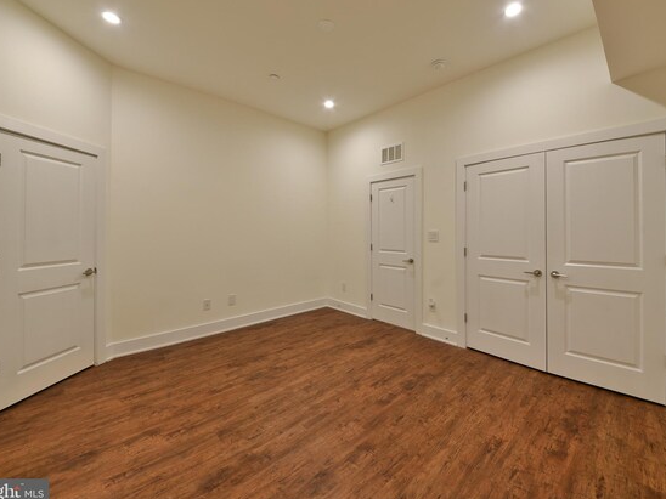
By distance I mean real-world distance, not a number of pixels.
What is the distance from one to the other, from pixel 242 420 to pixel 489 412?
1.83 m

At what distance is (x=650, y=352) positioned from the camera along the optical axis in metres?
2.11

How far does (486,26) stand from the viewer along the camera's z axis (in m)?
2.43

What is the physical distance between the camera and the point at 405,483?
60.9 inches

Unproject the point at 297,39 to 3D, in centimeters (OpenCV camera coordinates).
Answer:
(-32, -198, 275)

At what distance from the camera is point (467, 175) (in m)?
3.21

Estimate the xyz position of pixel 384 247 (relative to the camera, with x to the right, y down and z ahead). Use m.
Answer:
(0.79, -0.04, 4.26)

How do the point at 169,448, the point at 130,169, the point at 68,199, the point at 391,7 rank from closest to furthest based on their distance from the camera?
the point at 169,448 < the point at 391,7 < the point at 68,199 < the point at 130,169

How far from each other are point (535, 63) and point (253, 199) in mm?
3740

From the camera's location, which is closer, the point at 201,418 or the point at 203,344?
the point at 201,418

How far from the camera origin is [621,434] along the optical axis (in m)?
1.81

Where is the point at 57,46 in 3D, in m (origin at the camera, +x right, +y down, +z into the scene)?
(-2.42, -1.81, 2.77)

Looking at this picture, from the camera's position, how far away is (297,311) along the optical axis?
16.1 feet

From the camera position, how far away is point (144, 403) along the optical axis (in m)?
2.45

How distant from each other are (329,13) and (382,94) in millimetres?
1495

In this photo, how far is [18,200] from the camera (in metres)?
2.52

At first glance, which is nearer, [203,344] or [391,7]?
[391,7]

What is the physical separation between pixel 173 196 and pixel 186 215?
0.89 ft

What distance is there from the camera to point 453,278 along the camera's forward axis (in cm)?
340

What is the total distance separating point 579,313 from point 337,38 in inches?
132

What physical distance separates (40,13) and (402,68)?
3.26 metres

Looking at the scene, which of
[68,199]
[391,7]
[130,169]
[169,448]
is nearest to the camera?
[169,448]
